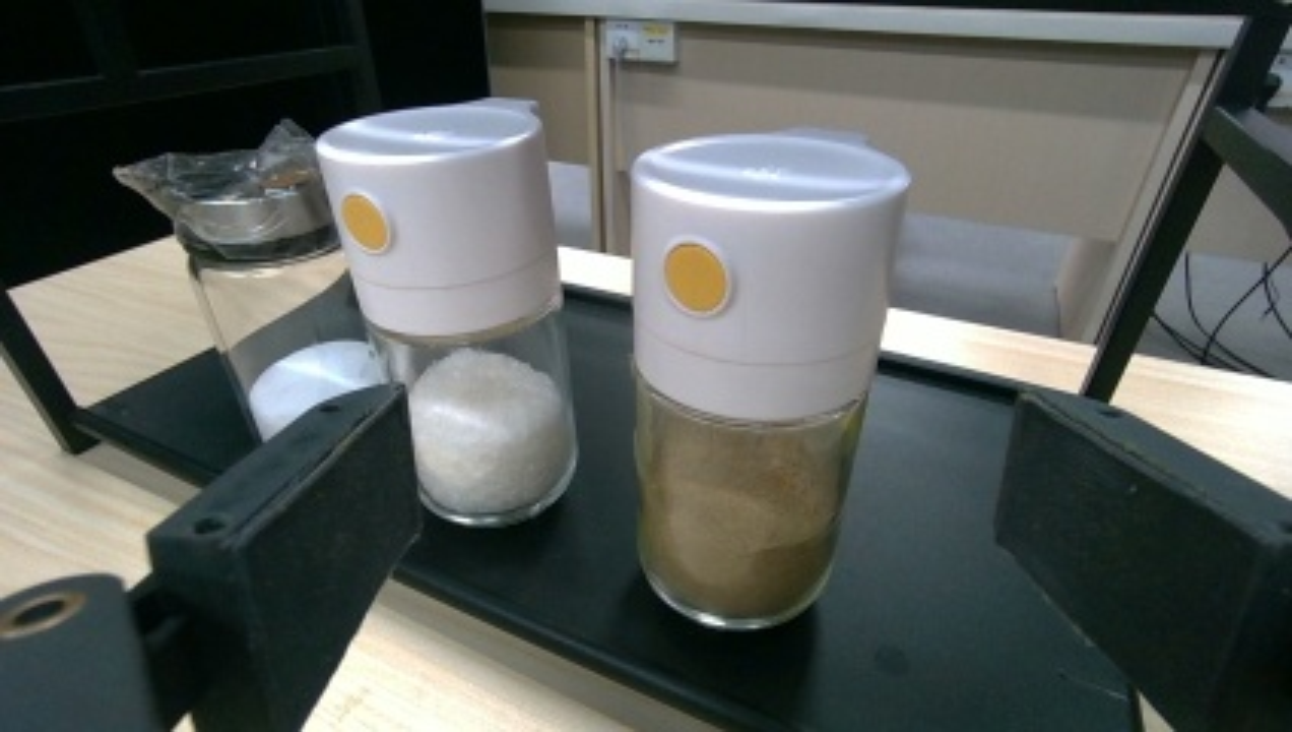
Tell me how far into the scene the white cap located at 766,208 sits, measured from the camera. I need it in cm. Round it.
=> Roughly 12 centimetres
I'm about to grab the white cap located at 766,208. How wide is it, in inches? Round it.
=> Roughly 2 inches
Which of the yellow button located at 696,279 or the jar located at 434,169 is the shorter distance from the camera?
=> The yellow button
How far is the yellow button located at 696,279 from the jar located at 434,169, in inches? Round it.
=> Roughly 3 inches
